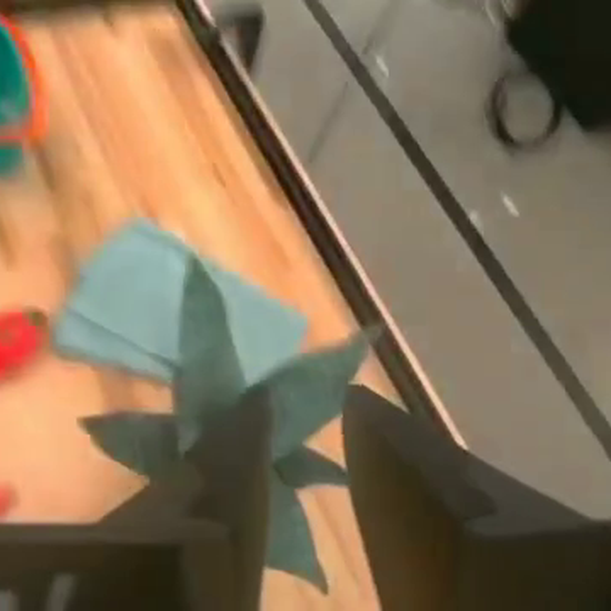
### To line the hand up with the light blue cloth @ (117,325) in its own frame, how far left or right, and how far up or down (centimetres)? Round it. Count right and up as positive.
[-15, -14]

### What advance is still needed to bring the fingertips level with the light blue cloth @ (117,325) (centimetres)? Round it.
39

